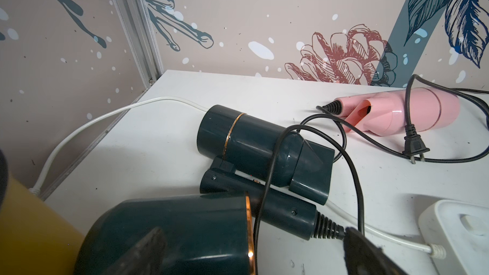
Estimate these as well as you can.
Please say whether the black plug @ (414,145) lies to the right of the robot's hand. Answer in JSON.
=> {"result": true}
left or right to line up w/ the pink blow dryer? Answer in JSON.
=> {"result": "right"}
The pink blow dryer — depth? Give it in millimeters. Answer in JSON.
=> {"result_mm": 261}
